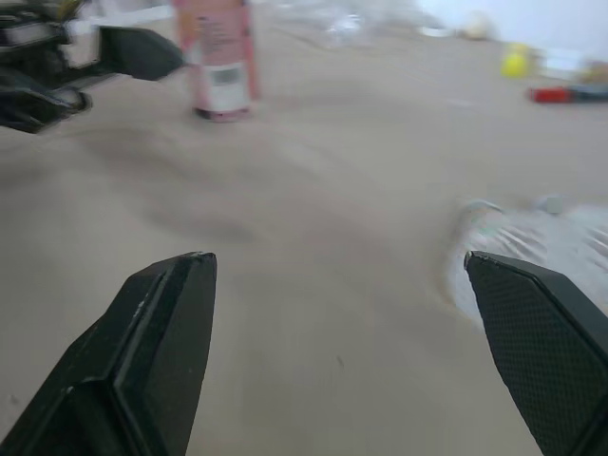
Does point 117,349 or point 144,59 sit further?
point 144,59

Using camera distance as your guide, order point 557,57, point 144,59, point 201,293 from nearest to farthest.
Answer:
point 201,293, point 144,59, point 557,57

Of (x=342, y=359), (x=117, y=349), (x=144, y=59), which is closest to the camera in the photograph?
(x=117, y=349)

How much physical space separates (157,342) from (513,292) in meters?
0.072

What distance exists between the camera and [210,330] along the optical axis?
9.2 centimetres

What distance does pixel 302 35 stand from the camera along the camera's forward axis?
22.88 inches

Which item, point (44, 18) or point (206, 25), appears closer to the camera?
point (44, 18)

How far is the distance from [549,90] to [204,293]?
0.462 m

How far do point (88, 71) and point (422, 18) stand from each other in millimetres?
558

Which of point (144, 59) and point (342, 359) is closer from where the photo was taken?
point (342, 359)

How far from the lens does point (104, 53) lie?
248 mm

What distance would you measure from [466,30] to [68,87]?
0.641 meters

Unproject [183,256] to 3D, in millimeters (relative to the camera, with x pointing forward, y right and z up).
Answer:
(85, -28, -6)

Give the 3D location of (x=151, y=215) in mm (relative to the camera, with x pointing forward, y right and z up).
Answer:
(246, -102, 9)

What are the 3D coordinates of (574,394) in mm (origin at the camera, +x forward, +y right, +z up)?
(62, 45, -28)

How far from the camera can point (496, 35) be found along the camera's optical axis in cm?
60.4

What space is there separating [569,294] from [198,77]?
0.339 m

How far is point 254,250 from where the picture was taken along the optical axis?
0.220 metres

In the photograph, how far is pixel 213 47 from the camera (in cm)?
32.0

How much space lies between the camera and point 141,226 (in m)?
0.237

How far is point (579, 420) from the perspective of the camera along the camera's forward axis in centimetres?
6.1

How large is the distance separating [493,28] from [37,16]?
0.642 m

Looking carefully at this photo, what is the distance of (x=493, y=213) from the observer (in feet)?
0.805
